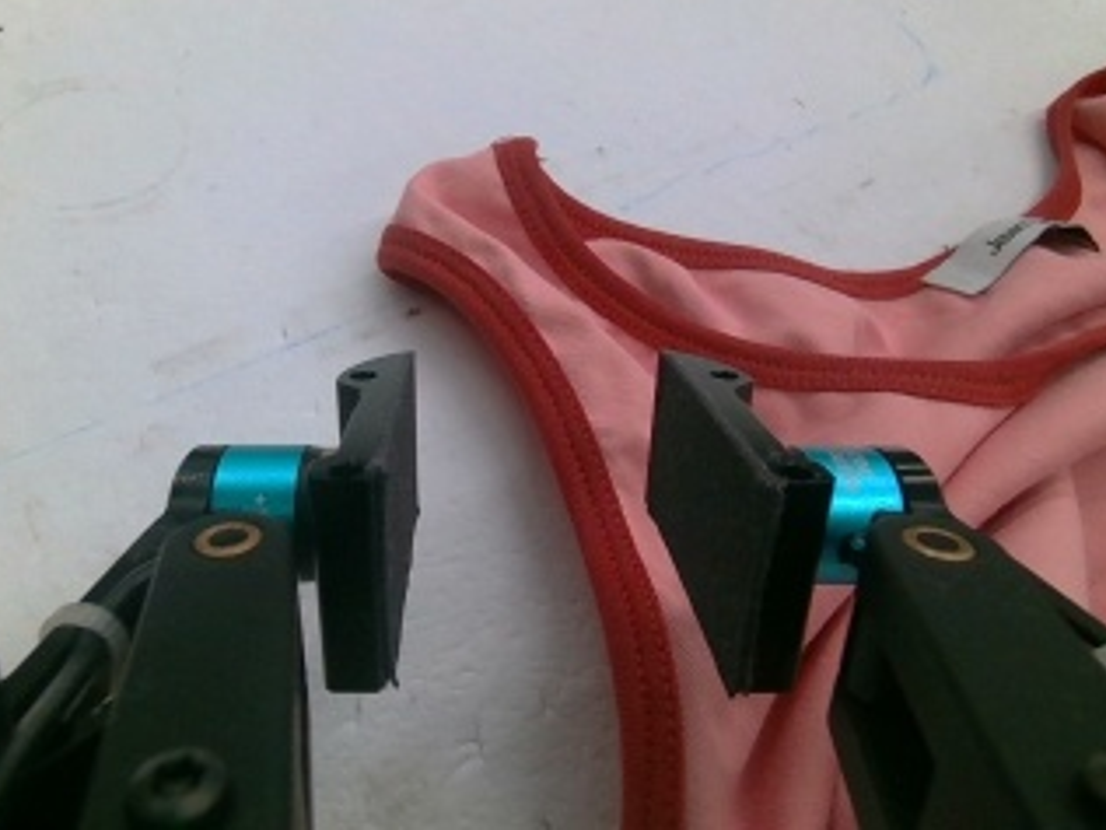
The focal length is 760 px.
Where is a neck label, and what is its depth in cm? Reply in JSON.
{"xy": [1006, 253], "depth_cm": 19.6}
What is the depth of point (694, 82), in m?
0.243
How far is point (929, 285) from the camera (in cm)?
19.5
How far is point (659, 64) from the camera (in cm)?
24.7
